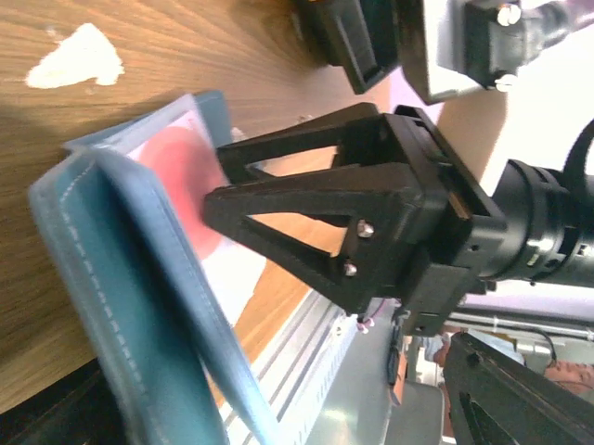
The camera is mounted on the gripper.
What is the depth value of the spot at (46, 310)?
4.2 inches
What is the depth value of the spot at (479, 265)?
4.9 inches
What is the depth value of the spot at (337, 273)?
6.1 inches
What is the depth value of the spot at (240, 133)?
7.9 inches
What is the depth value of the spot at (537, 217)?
5.9 inches
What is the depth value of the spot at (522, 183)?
6.1 inches
